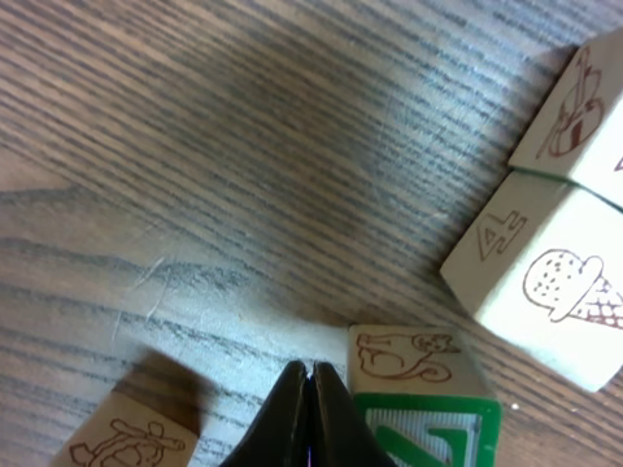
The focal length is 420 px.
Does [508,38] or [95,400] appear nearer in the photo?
[508,38]

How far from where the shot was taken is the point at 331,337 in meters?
0.114

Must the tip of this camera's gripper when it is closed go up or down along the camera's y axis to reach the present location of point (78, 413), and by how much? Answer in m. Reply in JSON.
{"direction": "down", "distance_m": 0.020}

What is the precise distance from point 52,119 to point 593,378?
13.5 centimetres

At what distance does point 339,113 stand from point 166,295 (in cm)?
6.6

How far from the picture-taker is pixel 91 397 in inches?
4.89

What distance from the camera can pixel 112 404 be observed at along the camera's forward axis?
118 millimetres

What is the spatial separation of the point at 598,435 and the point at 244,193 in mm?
117

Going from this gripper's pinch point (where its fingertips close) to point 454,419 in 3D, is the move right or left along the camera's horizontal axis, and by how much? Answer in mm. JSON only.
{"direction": "right", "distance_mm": 29}

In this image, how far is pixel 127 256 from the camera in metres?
0.113

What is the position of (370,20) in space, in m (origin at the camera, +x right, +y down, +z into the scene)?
(0.013, -0.049, 0.096)

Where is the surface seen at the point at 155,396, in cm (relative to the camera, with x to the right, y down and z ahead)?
(-4.6, 4.8, 12.3)

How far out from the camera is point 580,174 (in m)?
0.071

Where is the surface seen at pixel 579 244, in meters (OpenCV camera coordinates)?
(0.047, 0.002, 0.074)

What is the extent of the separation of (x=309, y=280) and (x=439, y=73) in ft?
0.196

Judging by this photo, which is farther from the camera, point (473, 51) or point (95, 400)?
point (95, 400)

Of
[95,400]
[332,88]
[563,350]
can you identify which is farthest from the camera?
[95,400]

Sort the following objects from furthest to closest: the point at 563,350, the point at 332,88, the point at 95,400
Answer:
1. the point at 95,400
2. the point at 332,88
3. the point at 563,350

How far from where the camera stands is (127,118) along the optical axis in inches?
4.10

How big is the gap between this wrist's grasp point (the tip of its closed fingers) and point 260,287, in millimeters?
30

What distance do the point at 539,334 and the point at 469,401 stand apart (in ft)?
0.062

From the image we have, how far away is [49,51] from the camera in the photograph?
0.334 feet

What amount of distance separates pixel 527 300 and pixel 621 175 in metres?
0.026

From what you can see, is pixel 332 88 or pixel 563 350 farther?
pixel 332 88

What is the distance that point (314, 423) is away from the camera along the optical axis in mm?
74

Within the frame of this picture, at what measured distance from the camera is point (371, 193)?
0.343ft

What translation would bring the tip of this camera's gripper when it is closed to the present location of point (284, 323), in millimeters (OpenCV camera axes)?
(-6, -10, 19)
